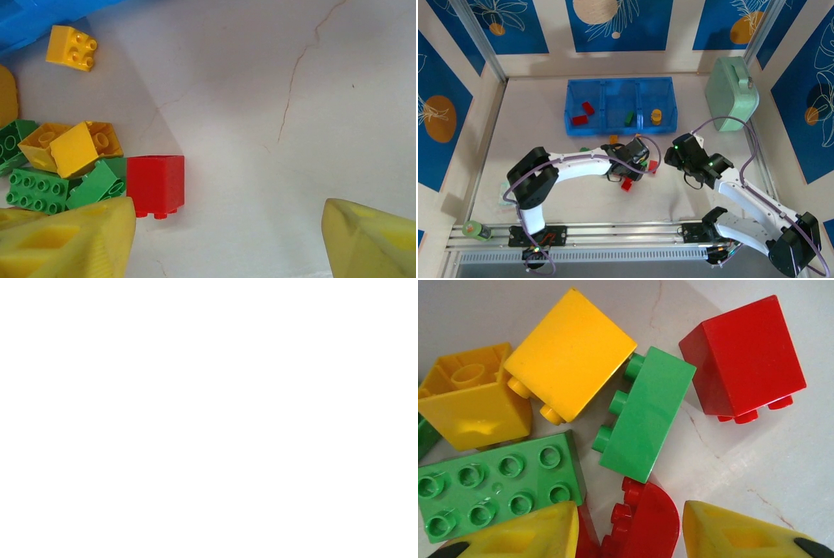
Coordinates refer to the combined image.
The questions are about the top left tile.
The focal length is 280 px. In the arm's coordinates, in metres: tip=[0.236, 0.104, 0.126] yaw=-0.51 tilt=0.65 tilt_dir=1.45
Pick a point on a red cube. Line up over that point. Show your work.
Red cube: pixel (157, 185)
Spot straight below the gripper: (271, 177)
Offset right in the picture ≈ -0.074 m
Offset up in the picture ≈ -0.005 m
Picture right, in the arm's axes = (cos(yaw), sin(yaw)) = (cos(-0.51), sin(-0.51)) = (0.873, -0.488)
Picture up, in the arm's axes = (-sin(yaw), cos(yaw)) = (0.488, 0.873)
Move = offset right · picture right + offset up · picture up = -0.074 · (0.873, -0.488) + (-0.005) · (0.488, 0.873) = (-0.067, 0.032) m
Target = tip + move = (0.236, 0.104) + (-0.067, 0.032) = (0.169, 0.136) m
Length of the move = √((-0.067)² + 0.032²) = 0.074 m
Already lined up (within 0.02 m)? 0.074 ≥ 0.02, so no
